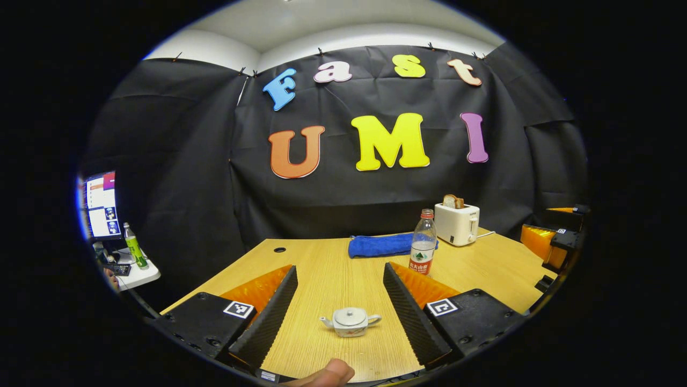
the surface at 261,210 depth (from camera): 33 inches
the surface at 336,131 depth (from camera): 30 inches
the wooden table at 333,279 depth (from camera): 17 inches
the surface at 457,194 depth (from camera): 27 inches
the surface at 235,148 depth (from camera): 33 inches
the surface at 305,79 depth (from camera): 32 inches
